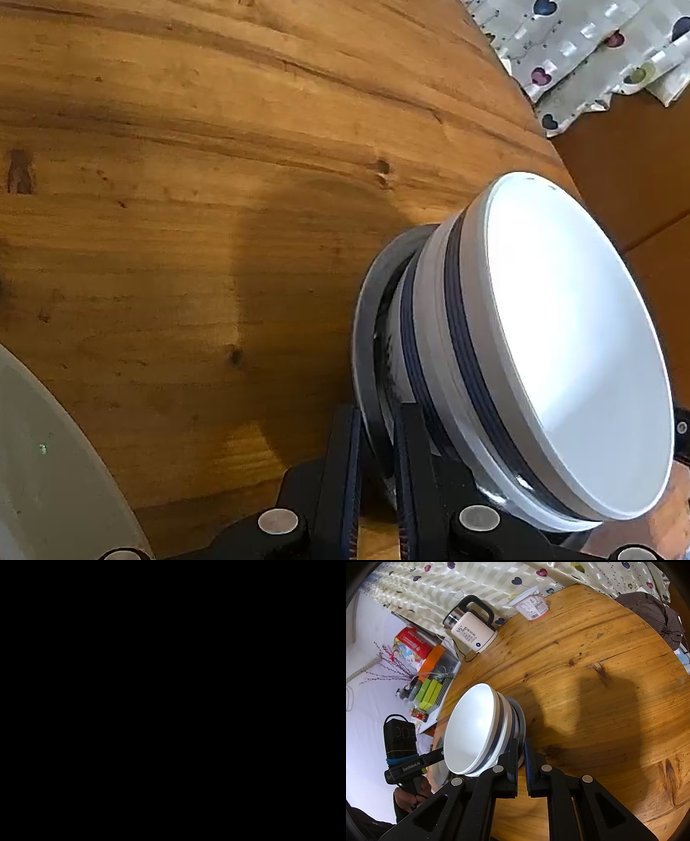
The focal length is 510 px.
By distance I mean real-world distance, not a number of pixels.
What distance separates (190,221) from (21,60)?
0.326 feet

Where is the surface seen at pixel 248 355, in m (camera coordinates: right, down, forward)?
(-0.032, 0.025, 0.164)

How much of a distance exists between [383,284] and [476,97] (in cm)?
29.7

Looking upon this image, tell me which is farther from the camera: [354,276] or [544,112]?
[544,112]

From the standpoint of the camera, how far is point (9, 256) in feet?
0.420

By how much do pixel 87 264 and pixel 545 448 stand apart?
0.449 feet

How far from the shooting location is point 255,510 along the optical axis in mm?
139

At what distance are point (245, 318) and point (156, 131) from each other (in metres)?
0.082

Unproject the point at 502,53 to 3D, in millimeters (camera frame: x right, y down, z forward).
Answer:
(316, -468, 936)

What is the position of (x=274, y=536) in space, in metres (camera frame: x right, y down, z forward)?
(-0.012, 0.040, 0.073)

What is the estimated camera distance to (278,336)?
6.87 inches

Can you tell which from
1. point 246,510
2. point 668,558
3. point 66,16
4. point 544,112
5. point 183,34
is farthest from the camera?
point 544,112

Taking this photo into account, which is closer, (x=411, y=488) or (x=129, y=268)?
(x=411, y=488)

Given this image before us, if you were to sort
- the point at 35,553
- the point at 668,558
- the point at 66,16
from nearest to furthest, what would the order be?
the point at 35,553, the point at 66,16, the point at 668,558

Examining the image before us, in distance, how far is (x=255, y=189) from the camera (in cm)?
20.0

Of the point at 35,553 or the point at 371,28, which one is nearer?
the point at 35,553

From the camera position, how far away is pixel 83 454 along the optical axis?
0.299ft

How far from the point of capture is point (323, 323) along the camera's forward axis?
189mm

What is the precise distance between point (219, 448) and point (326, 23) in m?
0.269

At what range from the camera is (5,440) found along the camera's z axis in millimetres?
85

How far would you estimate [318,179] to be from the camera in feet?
0.736

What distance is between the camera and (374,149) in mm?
261

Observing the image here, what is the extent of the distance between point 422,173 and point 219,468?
198mm
